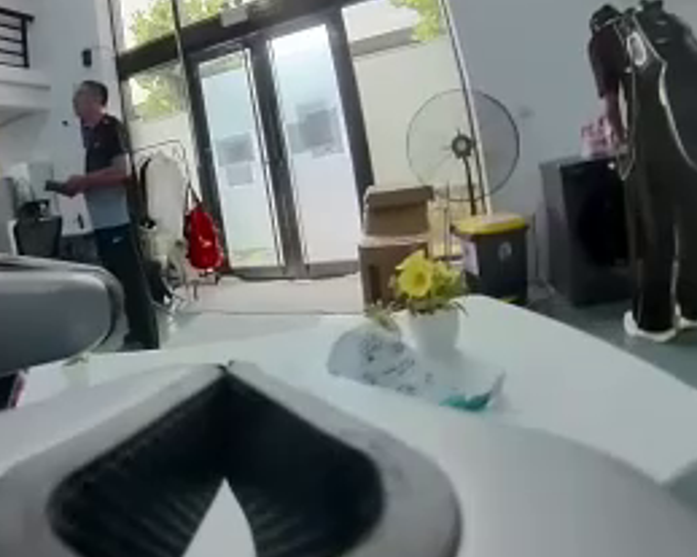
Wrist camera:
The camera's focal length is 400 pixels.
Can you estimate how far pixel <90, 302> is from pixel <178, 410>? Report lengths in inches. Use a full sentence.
Taking depth into account, pixel <178, 410> and pixel <90, 302> are 1.8 inches apart.
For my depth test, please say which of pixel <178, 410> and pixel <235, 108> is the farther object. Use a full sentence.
Given pixel <178, 410> and pixel <235, 108>, the farther one from the lens is pixel <235, 108>.
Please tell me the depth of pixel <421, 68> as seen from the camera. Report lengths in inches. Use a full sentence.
Measured from the camera, pixel <421, 68> is 124.8 inches away.
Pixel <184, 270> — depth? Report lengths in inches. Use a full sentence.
Measured from the camera, pixel <184, 270> is 142.2 inches away.
